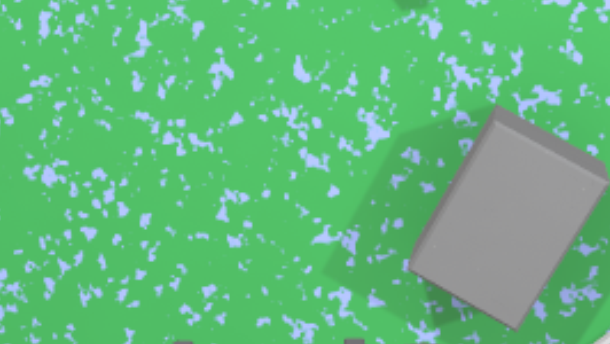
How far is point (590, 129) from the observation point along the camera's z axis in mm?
421

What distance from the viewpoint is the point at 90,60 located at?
0.451 m

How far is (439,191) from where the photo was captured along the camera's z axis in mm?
437

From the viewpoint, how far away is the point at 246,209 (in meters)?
0.453

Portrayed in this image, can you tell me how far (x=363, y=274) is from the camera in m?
0.450

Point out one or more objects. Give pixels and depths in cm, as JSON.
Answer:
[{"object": "block", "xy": [507, 216], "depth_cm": 39.9}]

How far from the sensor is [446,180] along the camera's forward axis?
1.427 ft

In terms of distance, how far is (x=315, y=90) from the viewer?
436 mm

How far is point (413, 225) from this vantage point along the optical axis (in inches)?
17.39
